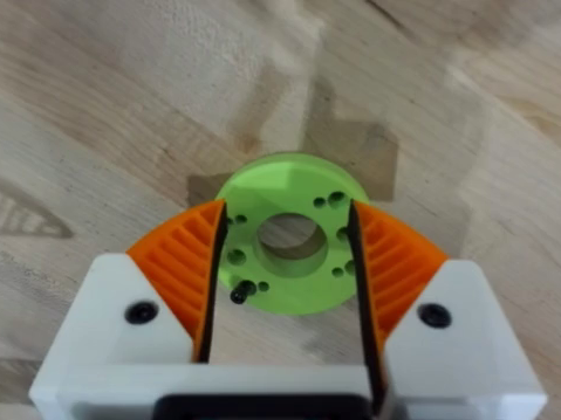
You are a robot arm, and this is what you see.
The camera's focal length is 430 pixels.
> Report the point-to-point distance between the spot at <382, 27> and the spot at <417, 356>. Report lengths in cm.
About 15.3 centimeters
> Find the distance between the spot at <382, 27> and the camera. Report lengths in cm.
About 19.8 centimeters
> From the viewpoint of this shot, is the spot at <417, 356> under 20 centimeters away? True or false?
True
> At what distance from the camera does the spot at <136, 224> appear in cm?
About 24.7 centimeters
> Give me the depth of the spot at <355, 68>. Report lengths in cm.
About 20.6 centimeters
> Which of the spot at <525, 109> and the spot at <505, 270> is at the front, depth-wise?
The spot at <525, 109>
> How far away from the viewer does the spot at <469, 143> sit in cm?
About 21.6 centimeters
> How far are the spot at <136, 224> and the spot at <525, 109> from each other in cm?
About 21.4 centimeters
